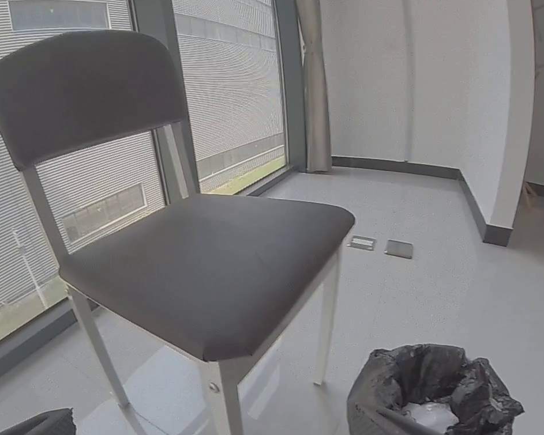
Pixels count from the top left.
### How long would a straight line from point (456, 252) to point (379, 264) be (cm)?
41.5 cm.

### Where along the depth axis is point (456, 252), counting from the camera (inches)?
50.9 in.

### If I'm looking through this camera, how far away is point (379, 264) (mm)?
1206 mm.

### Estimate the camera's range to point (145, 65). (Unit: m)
0.531 m.

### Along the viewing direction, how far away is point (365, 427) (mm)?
82 mm.

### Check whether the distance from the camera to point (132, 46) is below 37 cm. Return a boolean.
False

